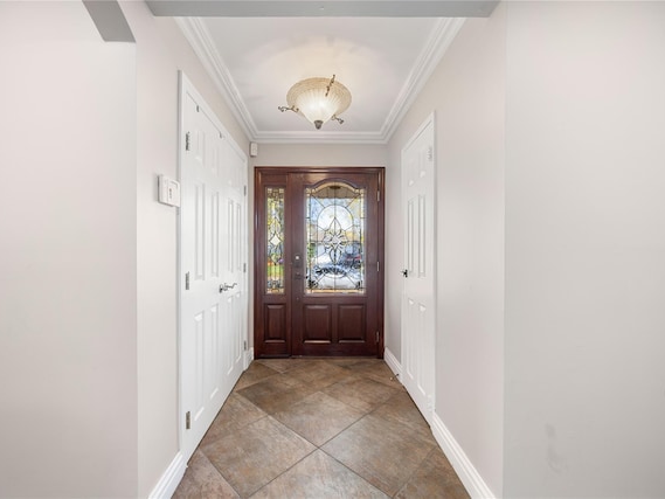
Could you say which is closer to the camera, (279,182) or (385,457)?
(385,457)

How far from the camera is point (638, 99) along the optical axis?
4.20ft

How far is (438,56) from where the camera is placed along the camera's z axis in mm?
1827

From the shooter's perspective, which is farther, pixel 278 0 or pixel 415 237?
pixel 415 237

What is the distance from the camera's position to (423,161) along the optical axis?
85.9 inches

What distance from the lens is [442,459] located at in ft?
5.66

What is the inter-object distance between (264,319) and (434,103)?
2574mm

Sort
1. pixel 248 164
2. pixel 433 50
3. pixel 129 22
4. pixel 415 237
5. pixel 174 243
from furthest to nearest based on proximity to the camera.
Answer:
pixel 248 164 > pixel 415 237 > pixel 433 50 > pixel 174 243 > pixel 129 22

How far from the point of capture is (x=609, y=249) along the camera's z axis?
1.28m

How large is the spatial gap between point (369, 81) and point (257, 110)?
40.9 inches

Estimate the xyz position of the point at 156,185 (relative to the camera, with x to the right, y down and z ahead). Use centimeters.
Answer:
(-80, -29, 130)

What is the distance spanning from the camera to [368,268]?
327 centimetres

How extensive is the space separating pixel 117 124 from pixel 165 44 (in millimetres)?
554

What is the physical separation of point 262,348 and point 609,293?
288 cm

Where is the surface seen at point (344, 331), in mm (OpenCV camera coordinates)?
(121, 911, 3269)

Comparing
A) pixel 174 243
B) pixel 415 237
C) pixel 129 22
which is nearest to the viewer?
pixel 129 22

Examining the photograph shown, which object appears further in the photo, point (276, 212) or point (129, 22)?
point (276, 212)

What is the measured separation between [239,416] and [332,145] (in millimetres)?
2679

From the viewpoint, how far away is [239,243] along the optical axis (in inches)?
109

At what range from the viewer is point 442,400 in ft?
6.05

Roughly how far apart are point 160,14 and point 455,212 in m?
1.74

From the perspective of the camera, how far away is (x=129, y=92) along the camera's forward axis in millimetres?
1155

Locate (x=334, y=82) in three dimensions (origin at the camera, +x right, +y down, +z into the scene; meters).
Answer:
(0.01, -1.15, 2.02)
